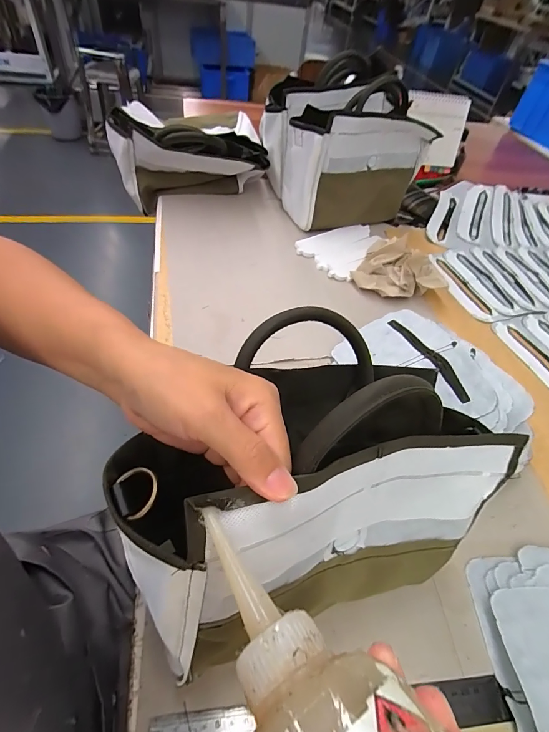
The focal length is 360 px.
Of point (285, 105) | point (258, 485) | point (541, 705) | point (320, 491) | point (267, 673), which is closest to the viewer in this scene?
point (267, 673)

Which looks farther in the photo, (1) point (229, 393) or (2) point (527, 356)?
(2) point (527, 356)

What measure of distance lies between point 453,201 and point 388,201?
0.709 feet

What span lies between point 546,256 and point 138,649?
963mm

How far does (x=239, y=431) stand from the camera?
0.174 m

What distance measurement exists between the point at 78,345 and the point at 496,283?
2.406 ft

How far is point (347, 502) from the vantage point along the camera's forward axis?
227mm

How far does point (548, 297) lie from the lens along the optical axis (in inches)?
26.62

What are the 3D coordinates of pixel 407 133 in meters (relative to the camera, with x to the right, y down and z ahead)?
(0.239, -0.419, 0.649)

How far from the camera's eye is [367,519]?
250mm

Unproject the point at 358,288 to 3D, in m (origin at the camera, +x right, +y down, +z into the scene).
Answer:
(0.147, -0.136, 0.629)

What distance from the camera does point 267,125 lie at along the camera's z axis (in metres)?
0.686

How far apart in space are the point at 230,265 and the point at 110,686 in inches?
25.51

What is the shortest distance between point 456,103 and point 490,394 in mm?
781

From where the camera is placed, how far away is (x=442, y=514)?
26.4 cm

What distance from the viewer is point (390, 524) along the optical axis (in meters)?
0.262

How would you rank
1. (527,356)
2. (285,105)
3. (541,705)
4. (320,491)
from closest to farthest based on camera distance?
(320,491)
(541,705)
(527,356)
(285,105)

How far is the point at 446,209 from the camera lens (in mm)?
807

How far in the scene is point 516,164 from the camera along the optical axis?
1199mm

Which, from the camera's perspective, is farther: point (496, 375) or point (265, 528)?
point (496, 375)

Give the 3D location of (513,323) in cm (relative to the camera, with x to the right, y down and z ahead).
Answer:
(41.3, -7.4, 62.1)

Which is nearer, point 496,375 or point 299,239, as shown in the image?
point 496,375

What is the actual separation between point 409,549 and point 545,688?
164 mm
